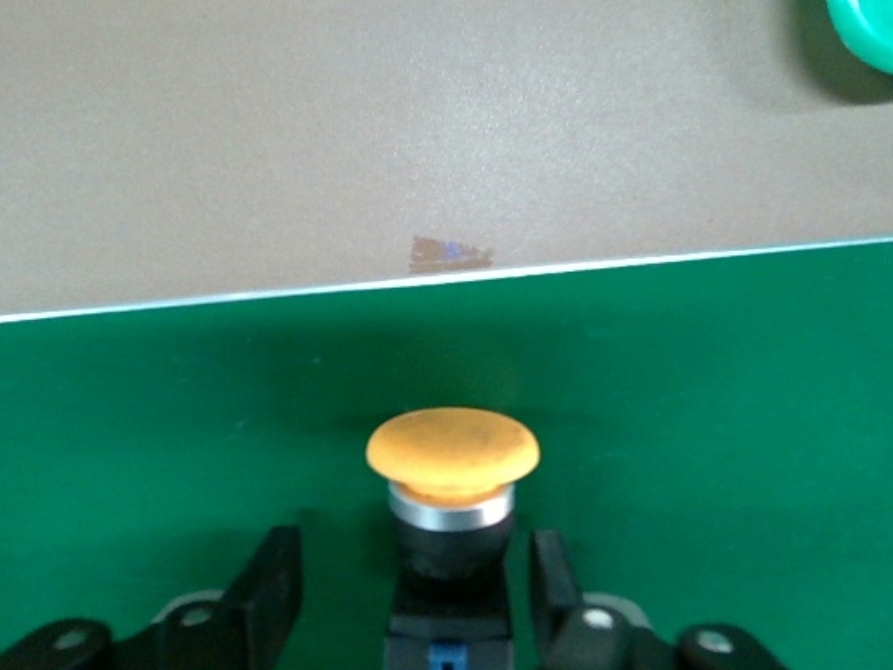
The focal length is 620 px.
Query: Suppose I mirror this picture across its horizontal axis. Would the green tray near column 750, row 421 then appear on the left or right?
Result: right
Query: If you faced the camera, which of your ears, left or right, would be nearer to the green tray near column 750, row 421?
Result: left
